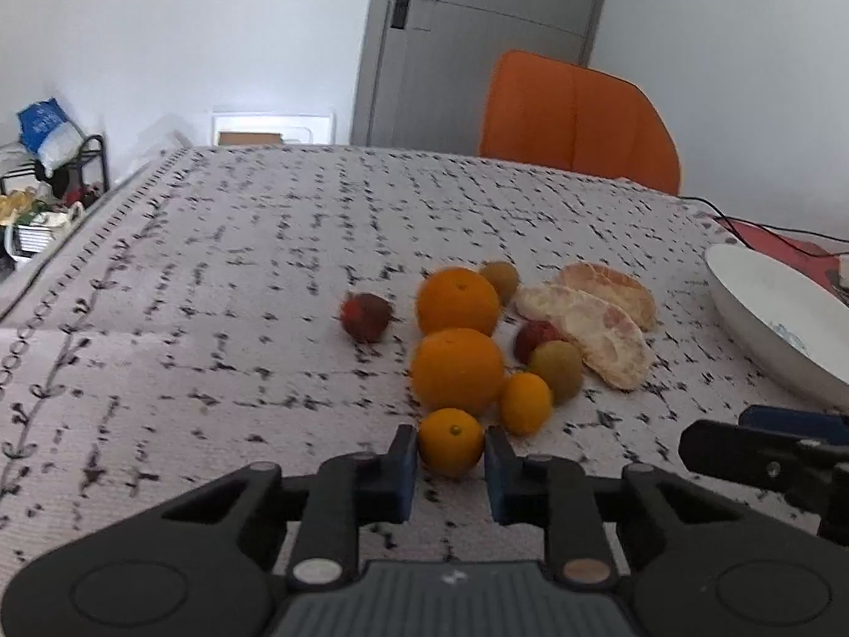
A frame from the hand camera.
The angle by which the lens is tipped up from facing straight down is 55°.
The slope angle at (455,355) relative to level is 23°.
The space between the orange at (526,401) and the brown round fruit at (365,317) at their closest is 6.4 cm.
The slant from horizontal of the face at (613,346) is 16°.
